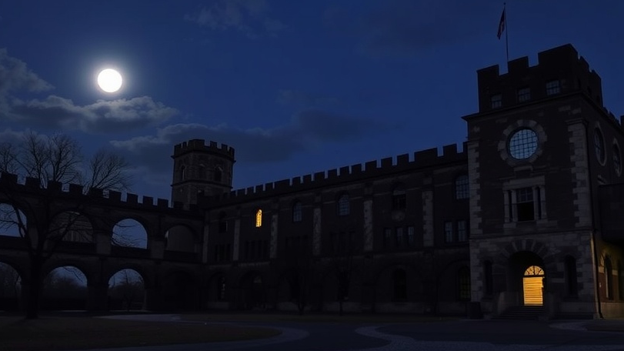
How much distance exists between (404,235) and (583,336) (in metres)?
29.6

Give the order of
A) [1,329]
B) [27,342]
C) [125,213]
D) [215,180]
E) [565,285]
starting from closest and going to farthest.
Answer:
1. [27,342]
2. [1,329]
3. [565,285]
4. [125,213]
5. [215,180]

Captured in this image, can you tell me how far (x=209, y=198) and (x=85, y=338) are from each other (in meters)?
48.9

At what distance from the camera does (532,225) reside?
118 feet

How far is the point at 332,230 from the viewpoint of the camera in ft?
182

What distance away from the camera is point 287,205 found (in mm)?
59853

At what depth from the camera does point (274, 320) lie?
36764 mm

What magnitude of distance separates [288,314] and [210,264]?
60.8 ft

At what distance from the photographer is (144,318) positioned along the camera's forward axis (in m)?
39.9

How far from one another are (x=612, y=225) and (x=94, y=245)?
4526cm

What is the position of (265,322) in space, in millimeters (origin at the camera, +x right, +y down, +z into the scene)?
(-2757, 8784, 35031)

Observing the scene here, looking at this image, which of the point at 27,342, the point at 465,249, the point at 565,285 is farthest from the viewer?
the point at 465,249

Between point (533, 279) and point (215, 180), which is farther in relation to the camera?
point (215, 180)

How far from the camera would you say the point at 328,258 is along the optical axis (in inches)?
2126

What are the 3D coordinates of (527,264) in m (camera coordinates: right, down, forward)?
(14.29, 5.90, 38.11)

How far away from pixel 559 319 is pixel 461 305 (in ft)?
41.8

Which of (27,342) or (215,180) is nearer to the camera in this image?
(27,342)

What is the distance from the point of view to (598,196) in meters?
35.5

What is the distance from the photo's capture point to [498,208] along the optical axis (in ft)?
124

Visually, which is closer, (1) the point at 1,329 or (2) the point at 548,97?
(1) the point at 1,329

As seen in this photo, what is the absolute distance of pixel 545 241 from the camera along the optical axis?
3518 cm

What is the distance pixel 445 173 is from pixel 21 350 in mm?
37278

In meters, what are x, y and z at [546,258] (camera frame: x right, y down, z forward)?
(14.28, 5.04, 34.92)
